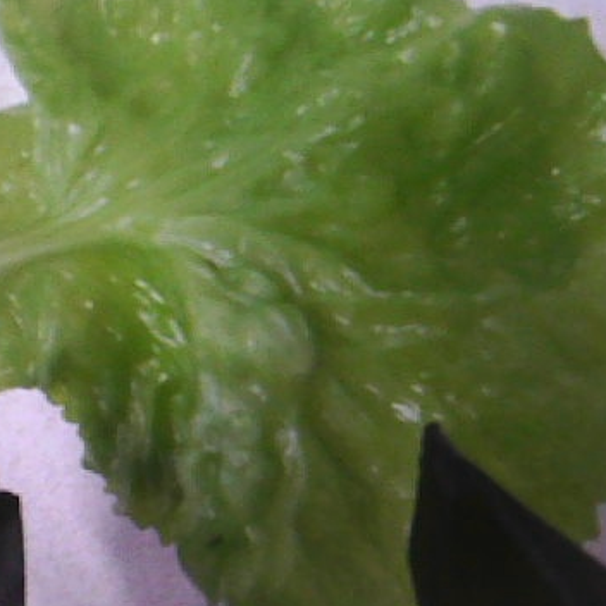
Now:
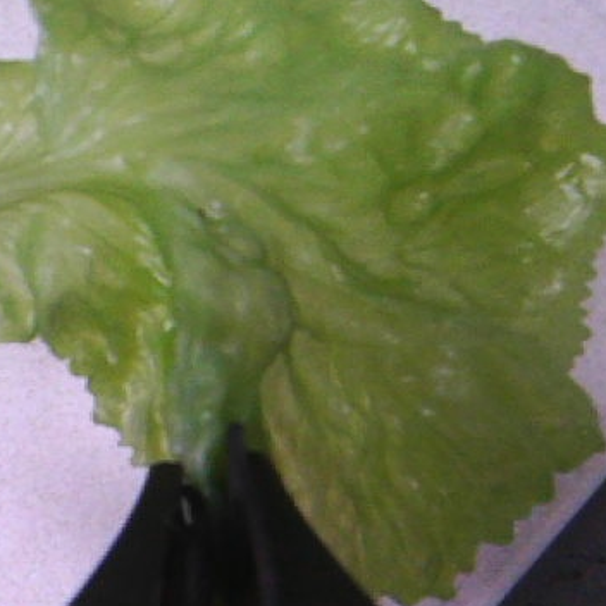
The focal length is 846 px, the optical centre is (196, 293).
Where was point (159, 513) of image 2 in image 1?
on the gripper
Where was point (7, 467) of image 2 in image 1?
hidden
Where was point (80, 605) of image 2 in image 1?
on the gripper
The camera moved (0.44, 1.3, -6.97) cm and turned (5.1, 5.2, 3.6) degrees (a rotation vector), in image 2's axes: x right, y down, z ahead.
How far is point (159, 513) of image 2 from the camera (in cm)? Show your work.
In image 1: it moves with the camera, so can't triangulate
Depth ≈ 9.6 cm
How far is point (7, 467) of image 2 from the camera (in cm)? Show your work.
In image 1: hidden, so can't triangulate
Depth ≈ 21.6 cm
